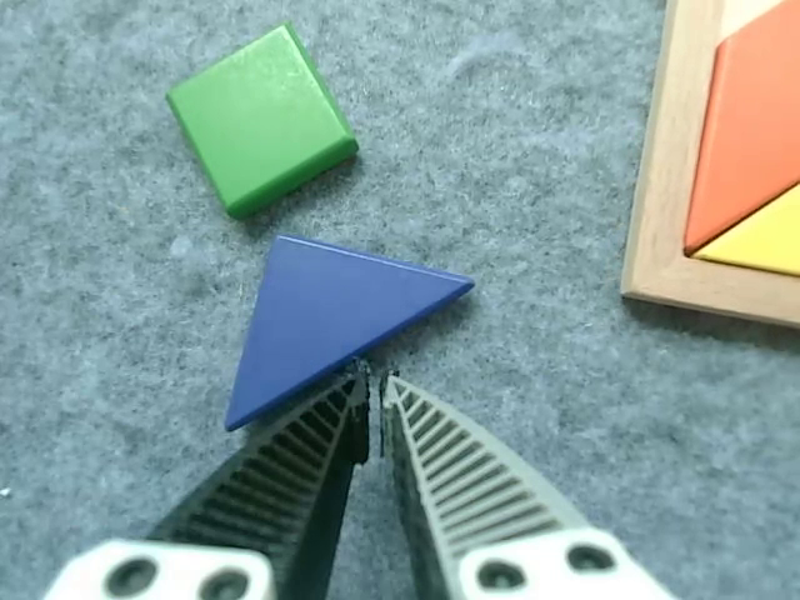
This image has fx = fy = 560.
To get to the blue triangle, what vertical direction in the photo does the green square need to move in?
[A] down
[B] up
A
I need to know whether the green square is too wide for fingers that open to 1.5 centimetres. Is it?
[A] No
[B] Yes
B
Right or left? Which way must the green square be moved for it to appear horizontally centred in the photo?
[A] left
[B] right
B
